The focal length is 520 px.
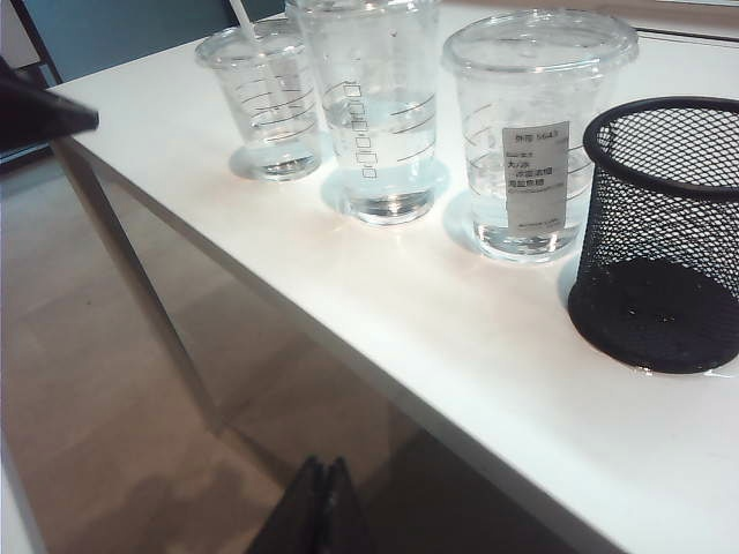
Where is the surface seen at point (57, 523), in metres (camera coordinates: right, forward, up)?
(-0.648, 1.066, -0.504)

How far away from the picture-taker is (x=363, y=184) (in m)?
0.357

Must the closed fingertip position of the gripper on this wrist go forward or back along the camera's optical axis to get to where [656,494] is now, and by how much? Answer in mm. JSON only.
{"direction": "forward", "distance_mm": 109}

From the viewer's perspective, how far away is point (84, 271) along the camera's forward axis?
70.96 inches

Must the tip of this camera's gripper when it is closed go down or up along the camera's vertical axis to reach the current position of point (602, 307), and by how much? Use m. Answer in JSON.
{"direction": "up", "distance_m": 0.021}

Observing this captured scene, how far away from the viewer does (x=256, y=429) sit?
3.835 feet

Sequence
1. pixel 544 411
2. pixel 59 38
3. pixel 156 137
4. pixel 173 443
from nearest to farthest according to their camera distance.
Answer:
pixel 544 411
pixel 156 137
pixel 173 443
pixel 59 38

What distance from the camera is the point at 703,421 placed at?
0.740ft

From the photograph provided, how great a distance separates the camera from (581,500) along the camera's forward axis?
0.207 metres

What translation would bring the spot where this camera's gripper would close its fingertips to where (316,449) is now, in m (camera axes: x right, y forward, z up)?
(-0.115, 1.006, -0.328)

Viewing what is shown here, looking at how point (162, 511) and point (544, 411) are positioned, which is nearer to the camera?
point (544, 411)

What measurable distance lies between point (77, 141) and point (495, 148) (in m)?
0.507

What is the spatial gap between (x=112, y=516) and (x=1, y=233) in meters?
1.582

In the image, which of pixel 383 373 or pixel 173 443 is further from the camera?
pixel 173 443

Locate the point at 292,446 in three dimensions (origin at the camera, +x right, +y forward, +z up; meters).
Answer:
(-0.178, 1.122, -0.365)

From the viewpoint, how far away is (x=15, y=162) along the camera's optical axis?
2671 millimetres

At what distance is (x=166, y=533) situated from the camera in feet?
3.345

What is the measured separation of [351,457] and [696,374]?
908 mm

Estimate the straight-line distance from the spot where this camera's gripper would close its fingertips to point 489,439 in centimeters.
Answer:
15.3

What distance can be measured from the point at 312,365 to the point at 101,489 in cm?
51.5

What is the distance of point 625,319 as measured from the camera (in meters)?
0.249

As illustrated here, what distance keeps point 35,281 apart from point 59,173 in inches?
37.24

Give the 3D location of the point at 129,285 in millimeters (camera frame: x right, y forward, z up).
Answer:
(-405, 867, -17)

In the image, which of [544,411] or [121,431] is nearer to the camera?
[544,411]

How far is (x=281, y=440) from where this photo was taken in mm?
1137

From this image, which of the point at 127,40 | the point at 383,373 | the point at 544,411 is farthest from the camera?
the point at 127,40

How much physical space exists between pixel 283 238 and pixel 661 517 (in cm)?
27.8
